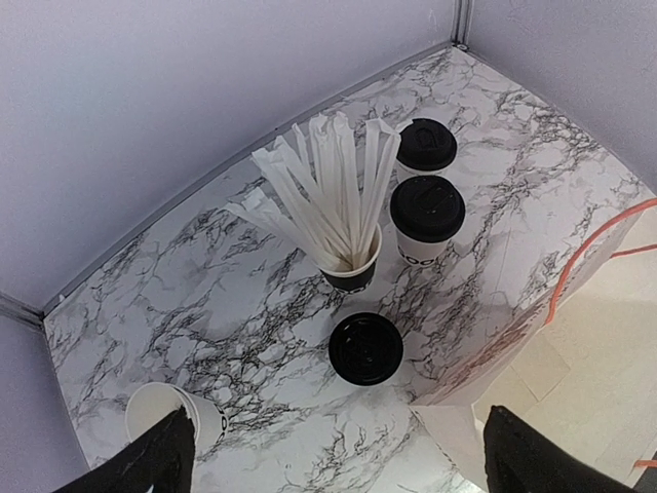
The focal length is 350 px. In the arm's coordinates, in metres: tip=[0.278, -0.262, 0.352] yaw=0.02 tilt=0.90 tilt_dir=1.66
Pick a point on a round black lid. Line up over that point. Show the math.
Round black lid: pixel (365, 346)
Where the gripper would land: (365, 419)
Gap right in the picture ≈ 0.005 m
Gap up in the picture ≈ 0.091 m
Picture right, in the arm's axes = (cos(yaw), sin(yaw)) = (cos(0.02), sin(0.02)) = (1.000, 0.020)
Picture up, in the arm's axes = (-sin(yaw), cos(yaw)) = (-0.020, 1.000)
Move = gap right × picture right + gap up × picture up = 0.005 × (1.000, 0.020) + 0.091 × (-0.020, 1.000) = (0.003, 0.091) m
Goal = tip + move = (0.278, -0.262) + (0.003, 0.091) = (0.281, -0.171) m
Distance to move = √(0.003² + 0.091²) = 0.091 m
Already lined up (within 0.02 m)? 0.091 ≥ 0.02, so no
